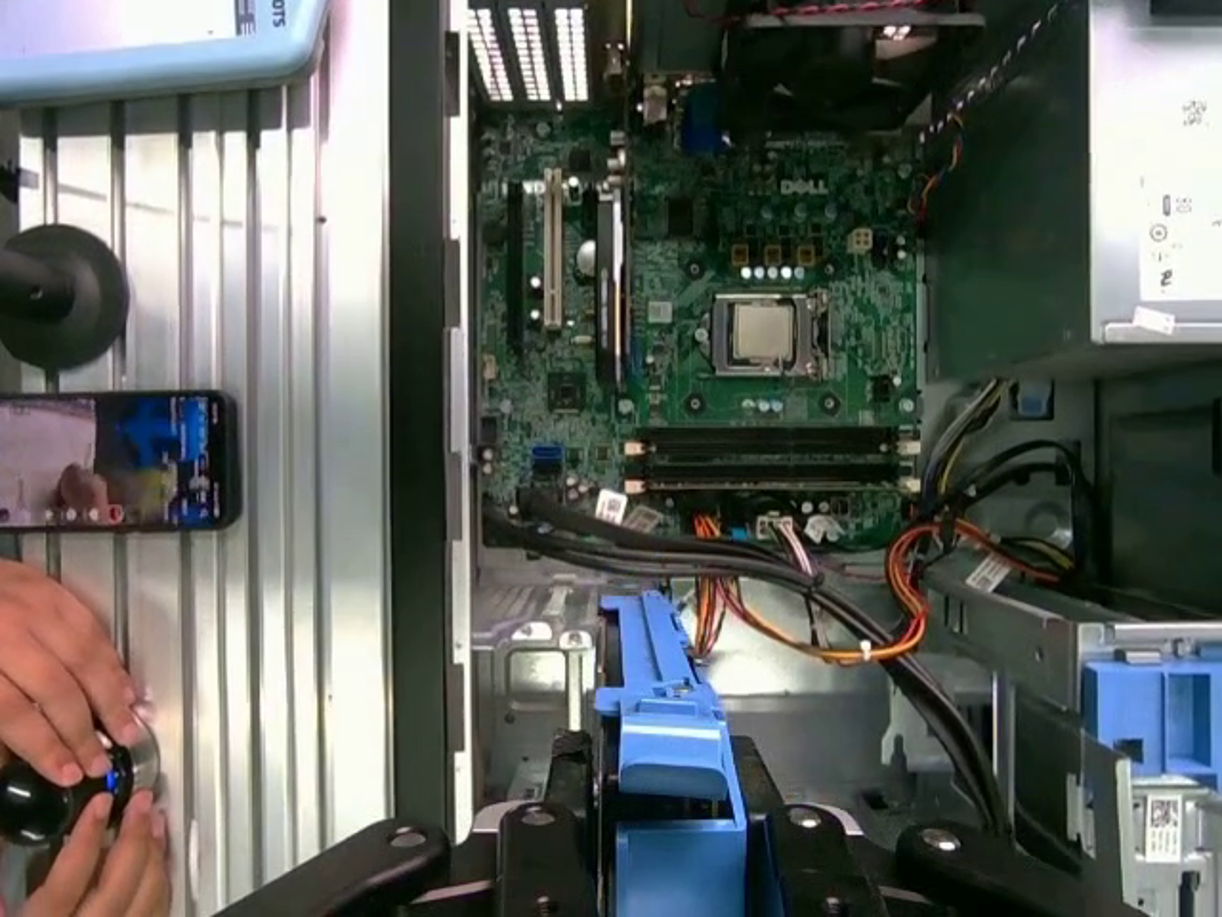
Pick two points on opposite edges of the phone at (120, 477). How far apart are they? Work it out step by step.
Physical size ≈ 7.6 cm
Opposite edges: (120, 392), (120, 526)
Size in the image = 526 - 392 = 134 px
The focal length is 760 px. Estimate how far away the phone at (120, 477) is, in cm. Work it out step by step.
Depth = focal length * physical size / size in the image = 760 * 7.6 / 134 = 43.1 cm
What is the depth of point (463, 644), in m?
0.27
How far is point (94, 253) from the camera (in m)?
0.43
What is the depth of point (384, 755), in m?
0.44
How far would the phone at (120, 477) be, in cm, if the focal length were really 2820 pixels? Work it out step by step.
Depth = focal length * physical size / size in the image = 2820 * 7.6 / 134 = 159.9 cm
